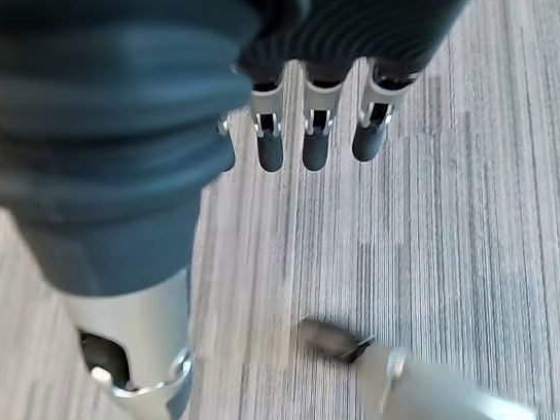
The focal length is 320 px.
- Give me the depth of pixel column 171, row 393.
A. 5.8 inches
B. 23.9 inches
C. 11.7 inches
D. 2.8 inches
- D. 2.8 inches
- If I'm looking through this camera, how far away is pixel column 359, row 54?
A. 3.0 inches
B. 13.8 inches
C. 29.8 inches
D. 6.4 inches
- A. 3.0 inches
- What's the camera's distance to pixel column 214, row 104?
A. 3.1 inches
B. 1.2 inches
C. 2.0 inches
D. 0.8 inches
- C. 2.0 inches
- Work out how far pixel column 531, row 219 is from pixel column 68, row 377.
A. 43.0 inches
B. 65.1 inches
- A. 43.0 inches
